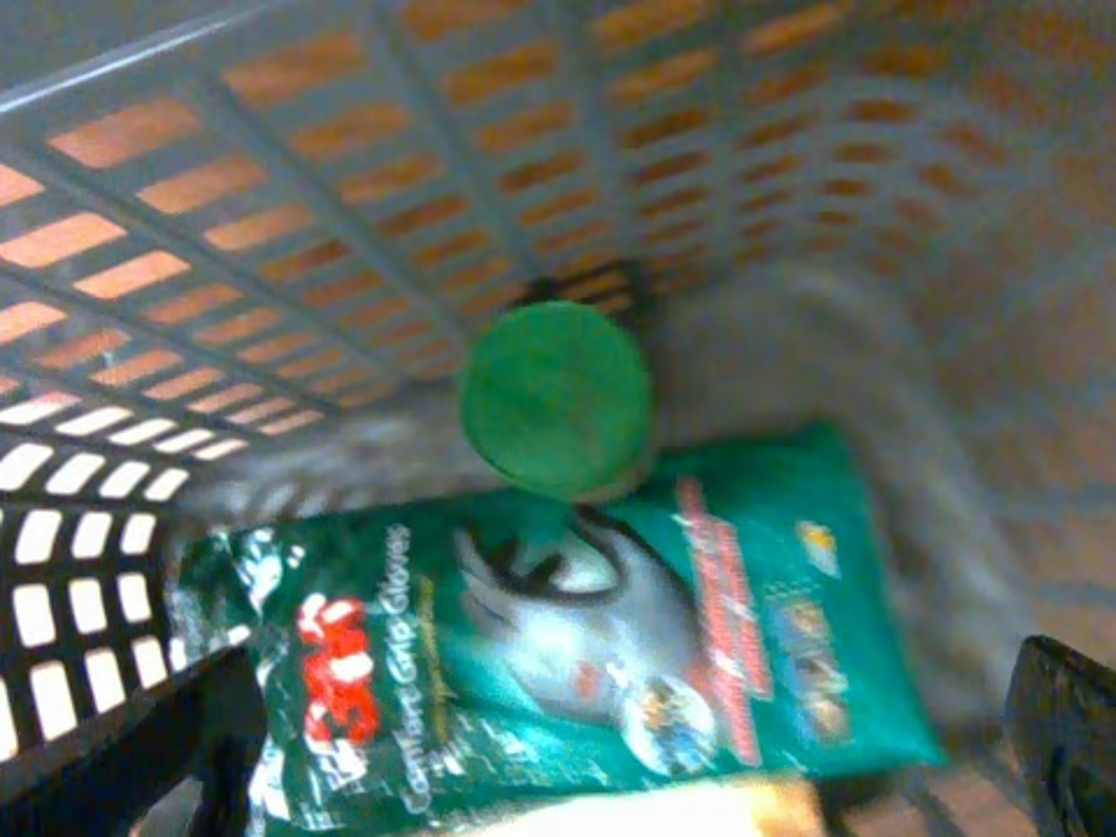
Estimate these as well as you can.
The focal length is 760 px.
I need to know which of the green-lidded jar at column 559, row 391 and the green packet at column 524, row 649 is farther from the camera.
green packet
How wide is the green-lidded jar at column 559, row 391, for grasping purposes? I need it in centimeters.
6.5
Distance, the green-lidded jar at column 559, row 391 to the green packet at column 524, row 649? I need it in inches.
4.3
